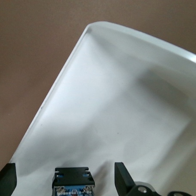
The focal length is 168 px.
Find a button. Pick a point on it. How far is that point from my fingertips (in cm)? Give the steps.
Where the fingertips would meet: pixel (65, 165), depth: about 16.4 cm
Button: pixel (71, 188), depth: about 13.5 cm
Forward = object depth - fingertip depth = 13.5 - 16.4 = -2.9 cm
Right of the fingertips: about 0.7 cm
Down from the fingertips: about 0.8 cm
Distance = sqrt(forward^2 + right^2 + down^2) = sqrt((-2.9)^2 + 0.7^2 + 0.8^2) = 3.1 cm
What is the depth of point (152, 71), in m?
0.147
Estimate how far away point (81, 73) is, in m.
0.145
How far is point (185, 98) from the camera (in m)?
0.152
